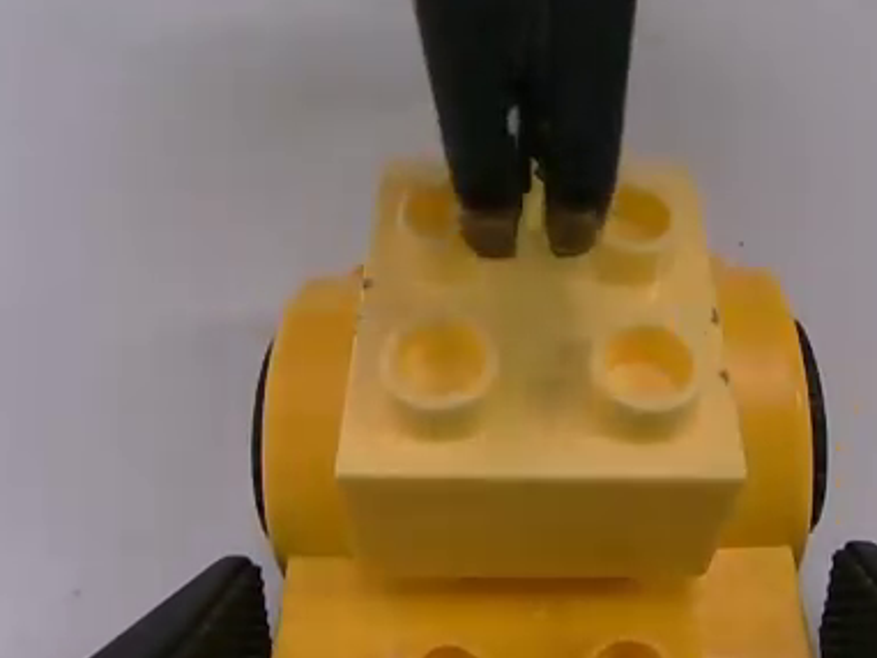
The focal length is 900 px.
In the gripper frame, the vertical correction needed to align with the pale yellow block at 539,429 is 29 mm up.
